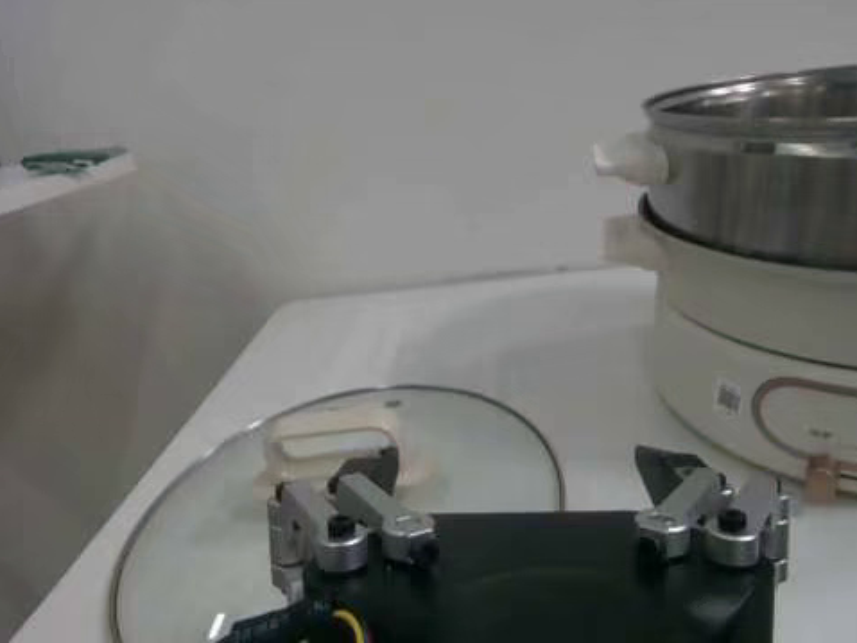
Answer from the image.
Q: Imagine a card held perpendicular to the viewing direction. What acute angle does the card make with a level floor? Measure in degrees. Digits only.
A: 65
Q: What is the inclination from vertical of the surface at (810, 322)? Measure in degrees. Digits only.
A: 3
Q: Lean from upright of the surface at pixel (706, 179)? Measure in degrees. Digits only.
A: 2
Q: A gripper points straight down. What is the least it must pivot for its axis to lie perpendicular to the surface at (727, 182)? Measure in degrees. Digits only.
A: 87
